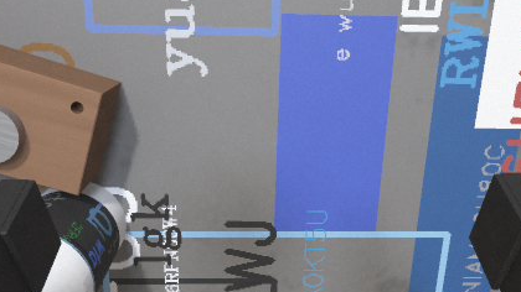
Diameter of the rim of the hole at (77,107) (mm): 5 mm
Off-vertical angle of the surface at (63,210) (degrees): 0 deg
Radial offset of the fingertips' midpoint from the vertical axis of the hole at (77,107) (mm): 71 mm
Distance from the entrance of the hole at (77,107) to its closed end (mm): 8 mm
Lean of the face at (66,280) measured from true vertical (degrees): 28 deg
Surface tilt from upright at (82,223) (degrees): 0 deg
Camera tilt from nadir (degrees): 16 deg
